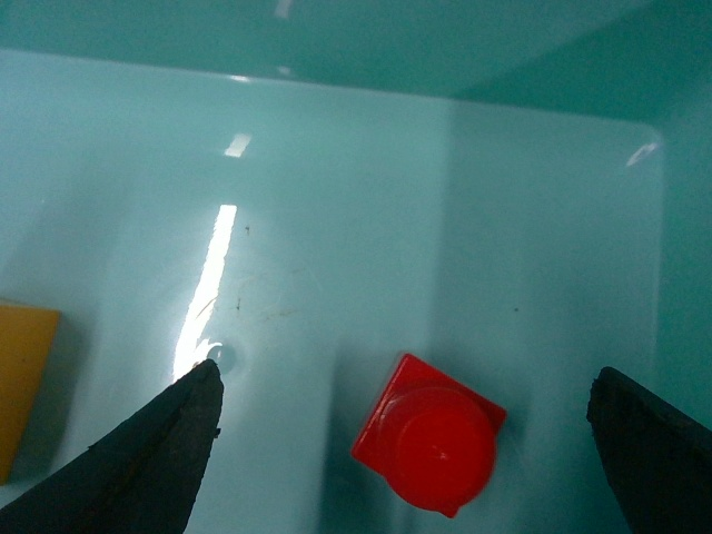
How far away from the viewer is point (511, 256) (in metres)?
0.163

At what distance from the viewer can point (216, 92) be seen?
0.173 m

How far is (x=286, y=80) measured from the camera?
6.70 inches

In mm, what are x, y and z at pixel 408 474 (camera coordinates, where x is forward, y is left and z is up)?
(100, -11, -44)

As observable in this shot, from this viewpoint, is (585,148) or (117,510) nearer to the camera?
(117,510)

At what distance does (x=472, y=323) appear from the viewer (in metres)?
0.159

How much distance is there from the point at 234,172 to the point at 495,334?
11.5 cm

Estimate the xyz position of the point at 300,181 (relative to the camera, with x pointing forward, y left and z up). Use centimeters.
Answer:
(17.0, 2.3, 3.7)

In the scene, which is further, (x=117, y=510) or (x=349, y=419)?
(x=349, y=419)

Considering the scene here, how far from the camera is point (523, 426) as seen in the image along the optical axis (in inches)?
6.00

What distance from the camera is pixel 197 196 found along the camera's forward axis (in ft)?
0.562

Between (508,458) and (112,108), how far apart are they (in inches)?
7.84

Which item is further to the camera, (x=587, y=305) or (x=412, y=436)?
(x=587, y=305)

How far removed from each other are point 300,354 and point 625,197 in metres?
0.132

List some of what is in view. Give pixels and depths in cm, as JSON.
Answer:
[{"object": "red block", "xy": [428, 450], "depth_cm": 10.0}]

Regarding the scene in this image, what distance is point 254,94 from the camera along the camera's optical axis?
0.566 feet

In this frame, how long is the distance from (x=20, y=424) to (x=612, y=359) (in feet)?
0.665

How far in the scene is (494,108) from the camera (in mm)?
168
